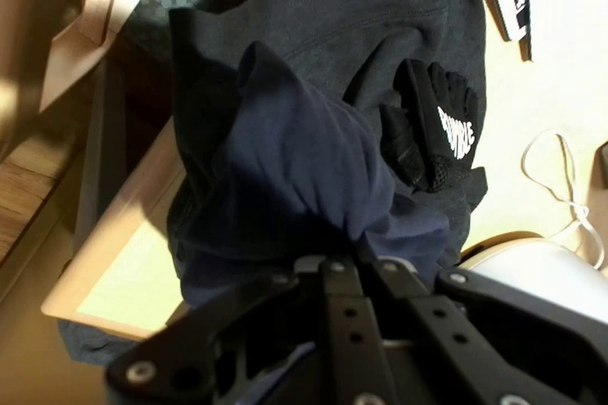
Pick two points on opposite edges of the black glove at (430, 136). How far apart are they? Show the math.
True size ≈ 11.7 cm
Edges: (430, 66), (430, 192)
Apparent size = 192 - 66 = 126 px
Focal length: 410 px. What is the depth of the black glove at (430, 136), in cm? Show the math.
Depth = focal length · true size / apparent size = 410 · 11.7 / 126 = 38.1 cm
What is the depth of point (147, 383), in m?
0.082
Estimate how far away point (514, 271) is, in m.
0.556
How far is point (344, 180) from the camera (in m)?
0.147
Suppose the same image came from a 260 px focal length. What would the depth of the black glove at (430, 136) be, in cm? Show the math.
Depth = focal length · true size / apparent size = 260 · 11.7 / 126 = 24.1 cm
